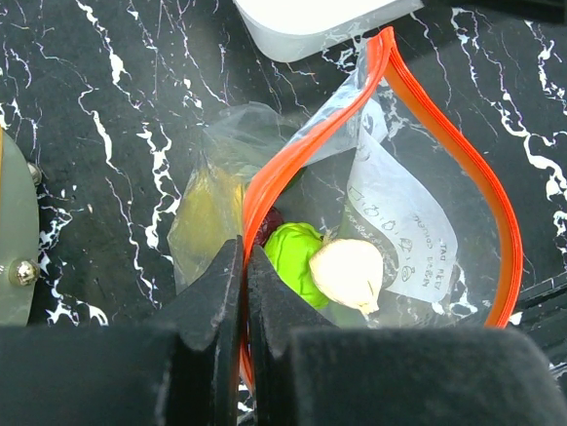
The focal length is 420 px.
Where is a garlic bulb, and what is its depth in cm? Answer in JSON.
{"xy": [348, 262], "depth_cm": 27.4}
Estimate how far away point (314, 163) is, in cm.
39.5
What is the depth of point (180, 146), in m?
0.393
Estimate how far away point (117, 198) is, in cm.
39.1
